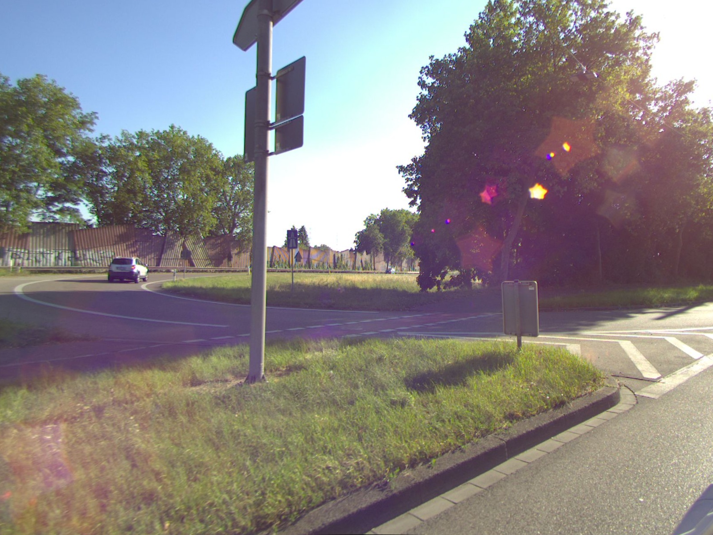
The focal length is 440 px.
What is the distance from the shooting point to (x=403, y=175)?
2653 centimetres

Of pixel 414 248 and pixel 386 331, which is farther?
pixel 414 248

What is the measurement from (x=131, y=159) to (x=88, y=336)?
4373 centimetres

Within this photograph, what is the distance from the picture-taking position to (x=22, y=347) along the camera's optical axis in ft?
26.5

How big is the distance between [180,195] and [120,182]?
281 inches

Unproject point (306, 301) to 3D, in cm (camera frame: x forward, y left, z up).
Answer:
(1813, 202, -134)

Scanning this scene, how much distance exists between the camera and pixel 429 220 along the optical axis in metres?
26.2

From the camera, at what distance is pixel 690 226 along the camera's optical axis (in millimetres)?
39987

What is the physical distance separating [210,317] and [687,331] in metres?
12.2

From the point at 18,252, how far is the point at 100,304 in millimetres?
31938

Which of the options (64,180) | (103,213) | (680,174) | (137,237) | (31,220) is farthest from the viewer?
(103,213)

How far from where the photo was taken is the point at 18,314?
492 inches

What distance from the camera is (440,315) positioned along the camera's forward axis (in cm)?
1431

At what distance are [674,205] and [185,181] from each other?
52.1 meters

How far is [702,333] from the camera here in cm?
1002

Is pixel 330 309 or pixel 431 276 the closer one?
pixel 330 309

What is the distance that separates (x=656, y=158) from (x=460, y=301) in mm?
16676

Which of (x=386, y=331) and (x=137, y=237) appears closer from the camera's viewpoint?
(x=386, y=331)

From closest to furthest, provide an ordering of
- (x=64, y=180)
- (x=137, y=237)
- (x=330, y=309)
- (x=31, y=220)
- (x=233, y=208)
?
(x=330, y=309) < (x=31, y=220) < (x=64, y=180) < (x=137, y=237) < (x=233, y=208)

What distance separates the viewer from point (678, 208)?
32166mm

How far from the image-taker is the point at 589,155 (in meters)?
23.3

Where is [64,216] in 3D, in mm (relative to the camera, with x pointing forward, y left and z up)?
(41990, 27078, 4608)

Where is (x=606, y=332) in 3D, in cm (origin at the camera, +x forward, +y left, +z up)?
(990, -570, -143)
